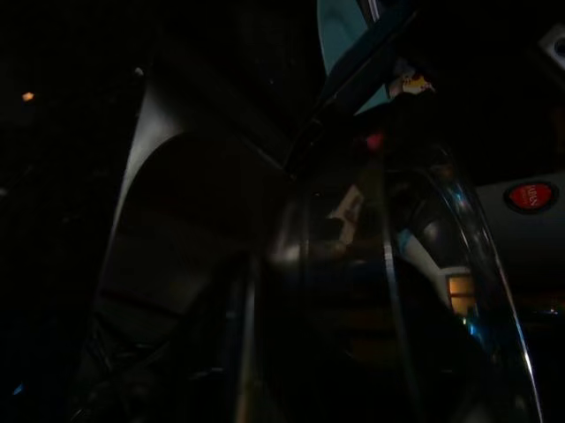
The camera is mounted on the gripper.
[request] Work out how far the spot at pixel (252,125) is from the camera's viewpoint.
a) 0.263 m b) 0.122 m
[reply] a)
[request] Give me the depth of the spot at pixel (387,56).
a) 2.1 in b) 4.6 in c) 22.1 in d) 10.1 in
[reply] b)
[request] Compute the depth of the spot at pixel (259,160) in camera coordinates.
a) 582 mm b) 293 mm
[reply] b)
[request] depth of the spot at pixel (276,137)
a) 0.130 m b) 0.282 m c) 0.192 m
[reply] b)
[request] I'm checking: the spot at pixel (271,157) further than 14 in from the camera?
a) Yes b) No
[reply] b)
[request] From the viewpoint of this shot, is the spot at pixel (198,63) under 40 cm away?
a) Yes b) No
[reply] a)
